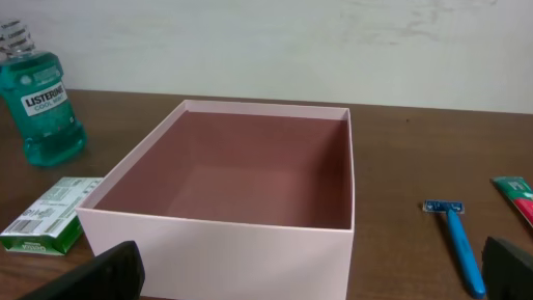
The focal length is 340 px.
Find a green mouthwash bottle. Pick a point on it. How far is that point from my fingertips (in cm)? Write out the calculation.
Where the fingertips would meet: at (303, 259), depth ≈ 9.5 cm
Green mouthwash bottle: at (24, 76), depth ≈ 38.5 cm
Forward = object depth - fingertip depth = 38.5 - 9.5 = 29.0 cm
Right of the fingertips ≈ -32.3 cm
Down from the fingertips ≈ -10.4 cm
Distance = sqrt(forward^2 + right^2 + down^2) = sqrt(29.0^2 + (-32.3)^2 + (-10.4)^2) = 44.6 cm
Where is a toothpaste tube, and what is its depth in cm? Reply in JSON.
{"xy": [512, 187], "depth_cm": 39.1}
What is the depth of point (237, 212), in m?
0.36
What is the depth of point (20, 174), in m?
0.42
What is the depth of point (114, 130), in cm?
52.5
